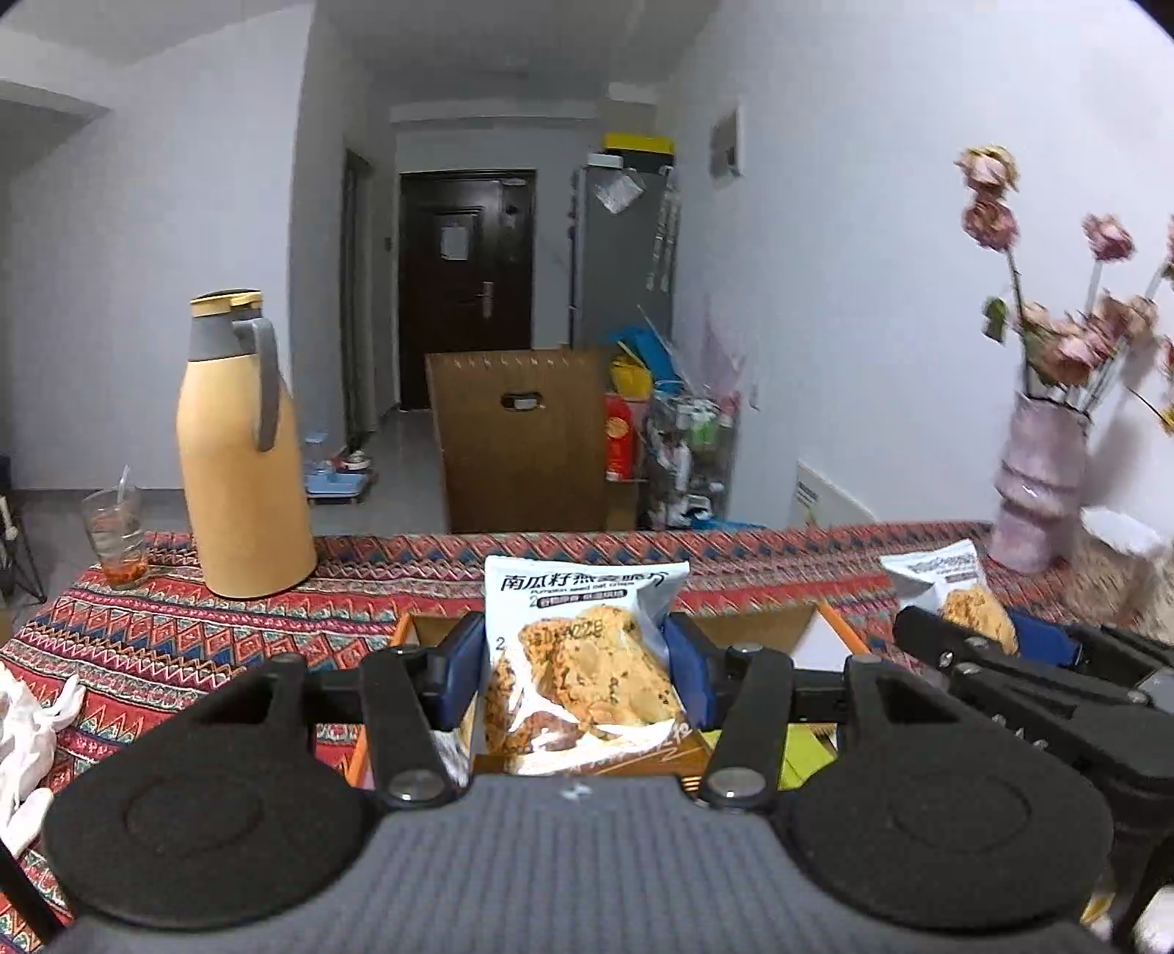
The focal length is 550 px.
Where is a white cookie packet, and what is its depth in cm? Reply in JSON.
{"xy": [923, 577], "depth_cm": 17.6}
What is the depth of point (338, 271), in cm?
298.2
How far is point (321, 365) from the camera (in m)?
2.856
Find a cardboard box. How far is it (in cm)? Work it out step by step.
Position in the image: (519, 419)
Edge pixels: (438, 442), (604, 439)
Span in pixels = √((604 − 438)² + (442 − 439)²) = 166 px
Physical span ≈ 36.5 cm
Distance from the camera = focal length × physical span ÷ span in pixels = 550 × 36.5 ÷ 166 = 120.9 cm
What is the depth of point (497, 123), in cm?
384.3
